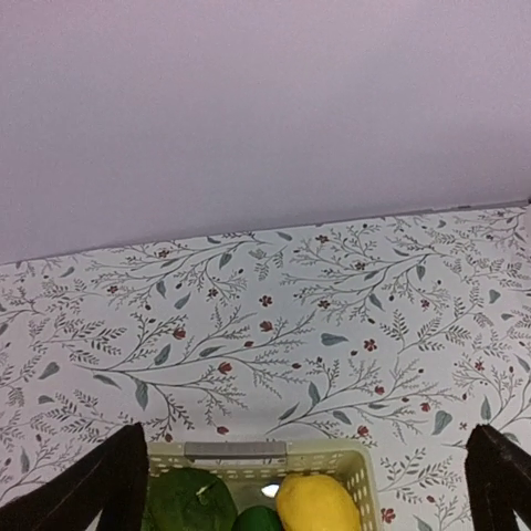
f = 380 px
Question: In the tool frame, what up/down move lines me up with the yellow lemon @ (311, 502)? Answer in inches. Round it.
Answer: Shift 8 in down.

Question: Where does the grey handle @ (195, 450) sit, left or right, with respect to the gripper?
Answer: Left, that's it.

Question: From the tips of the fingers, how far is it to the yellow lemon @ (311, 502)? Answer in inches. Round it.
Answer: I estimate 8 in.

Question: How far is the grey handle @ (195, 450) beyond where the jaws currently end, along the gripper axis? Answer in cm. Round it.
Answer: That'd be 11 cm.

